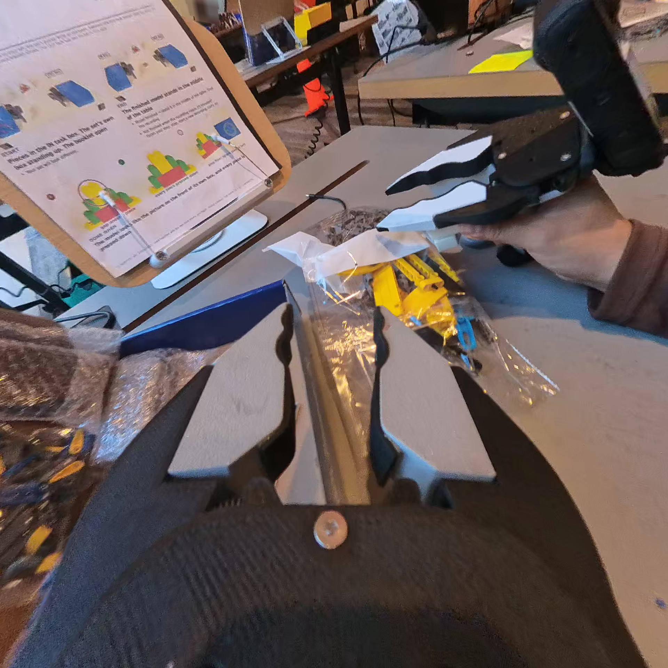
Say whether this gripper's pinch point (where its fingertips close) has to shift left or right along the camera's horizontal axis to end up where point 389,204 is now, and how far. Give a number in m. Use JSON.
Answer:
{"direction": "right", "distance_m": 0.088}

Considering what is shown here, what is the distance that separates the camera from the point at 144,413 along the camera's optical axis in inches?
10.07

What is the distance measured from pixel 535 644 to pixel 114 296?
605 mm

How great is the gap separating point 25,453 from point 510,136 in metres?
0.455

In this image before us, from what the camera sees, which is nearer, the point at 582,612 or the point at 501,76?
the point at 582,612

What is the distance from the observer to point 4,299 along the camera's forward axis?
6.201 feet

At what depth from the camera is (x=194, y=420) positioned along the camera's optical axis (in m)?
0.074

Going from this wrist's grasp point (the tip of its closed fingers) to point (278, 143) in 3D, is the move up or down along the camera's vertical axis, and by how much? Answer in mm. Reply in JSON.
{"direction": "up", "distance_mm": 292}

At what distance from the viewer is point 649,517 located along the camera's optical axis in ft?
0.546

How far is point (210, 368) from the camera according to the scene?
0.091m

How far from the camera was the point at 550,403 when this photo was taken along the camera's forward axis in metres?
0.217

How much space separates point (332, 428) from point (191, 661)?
0.700ft

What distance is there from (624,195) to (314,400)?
1.422 feet

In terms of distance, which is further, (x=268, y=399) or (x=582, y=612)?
(x=268, y=399)

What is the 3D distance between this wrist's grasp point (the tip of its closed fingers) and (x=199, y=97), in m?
0.431

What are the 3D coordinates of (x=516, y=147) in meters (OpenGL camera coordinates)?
(0.139, 0.143, -0.214)

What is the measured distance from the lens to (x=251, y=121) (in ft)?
1.401

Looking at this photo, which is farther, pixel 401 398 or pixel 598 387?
pixel 598 387

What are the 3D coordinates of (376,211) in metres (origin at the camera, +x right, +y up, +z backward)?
(0.060, 0.172, -0.394)

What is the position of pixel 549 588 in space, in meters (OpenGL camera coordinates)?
(0.034, -0.040, -0.044)

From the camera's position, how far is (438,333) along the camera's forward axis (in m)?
0.252

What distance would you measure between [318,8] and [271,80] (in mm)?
732

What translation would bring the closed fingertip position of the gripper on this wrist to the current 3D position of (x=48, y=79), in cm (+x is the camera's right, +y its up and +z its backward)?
(-31.6, 26.8, -15.8)

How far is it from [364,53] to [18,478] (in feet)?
19.136

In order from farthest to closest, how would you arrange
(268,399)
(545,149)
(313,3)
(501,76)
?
(313,3), (501,76), (545,149), (268,399)

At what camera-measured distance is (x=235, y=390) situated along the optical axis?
83 millimetres

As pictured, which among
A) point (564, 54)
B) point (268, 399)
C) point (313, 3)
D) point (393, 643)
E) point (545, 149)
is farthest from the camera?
point (313, 3)
